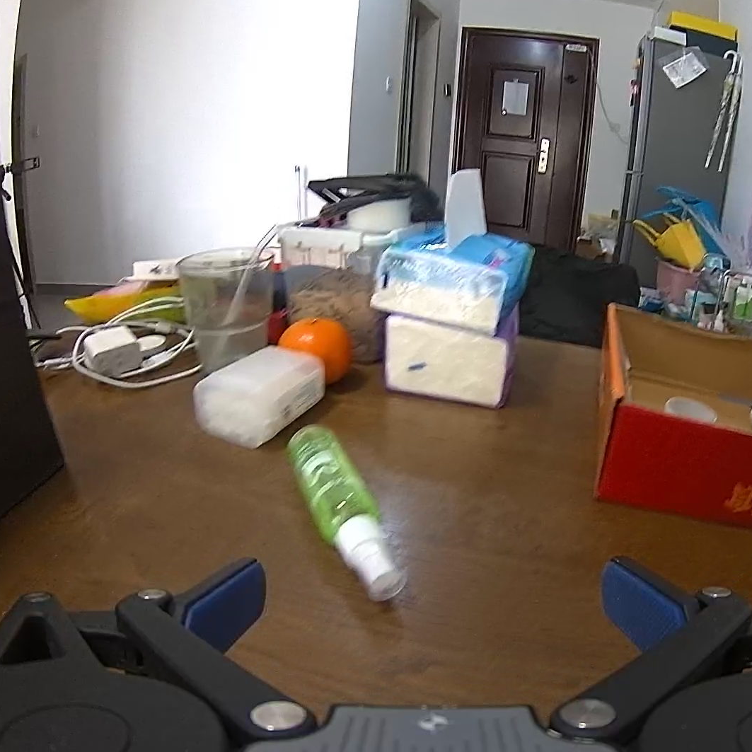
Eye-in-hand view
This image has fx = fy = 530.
> What is the distance between the camera and the cardboard box at (663, 462)?
A) 11.8 inches B) 24.5 inches
A
> What is the real-world size of the white container at (251, 398) at its longest?
A) 6.7 inches B) 4.0 inches C) 11.4 inches
B
